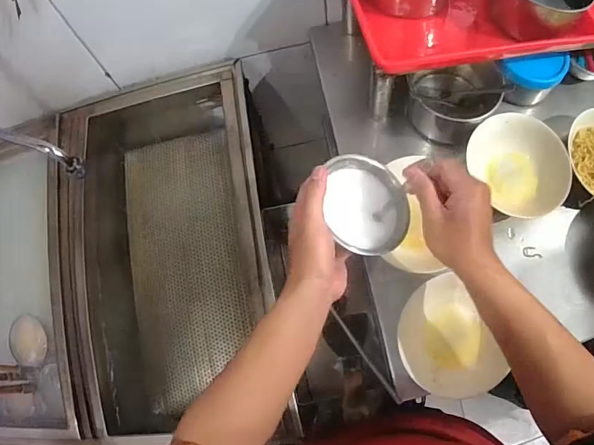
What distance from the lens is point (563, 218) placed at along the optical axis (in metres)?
0.569

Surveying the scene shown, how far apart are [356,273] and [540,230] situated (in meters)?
0.309

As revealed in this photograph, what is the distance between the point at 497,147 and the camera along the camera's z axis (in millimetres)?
586

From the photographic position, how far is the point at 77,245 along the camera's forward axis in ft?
2.132

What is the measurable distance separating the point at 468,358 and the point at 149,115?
2.198 ft

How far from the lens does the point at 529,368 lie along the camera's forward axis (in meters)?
0.371

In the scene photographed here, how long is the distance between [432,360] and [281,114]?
677 millimetres

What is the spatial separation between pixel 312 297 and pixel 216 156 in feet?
1.480

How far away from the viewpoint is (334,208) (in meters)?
0.475

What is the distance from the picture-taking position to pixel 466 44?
541mm

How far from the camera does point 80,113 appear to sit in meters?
0.712

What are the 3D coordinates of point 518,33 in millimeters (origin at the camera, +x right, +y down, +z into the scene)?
(278, -237, 473)

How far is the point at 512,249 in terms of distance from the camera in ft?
1.864

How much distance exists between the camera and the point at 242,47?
28.29 inches

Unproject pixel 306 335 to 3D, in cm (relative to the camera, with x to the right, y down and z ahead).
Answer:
(0.8, 11.1, 42.8)

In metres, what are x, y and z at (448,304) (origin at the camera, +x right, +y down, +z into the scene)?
(0.193, 0.107, 0.543)
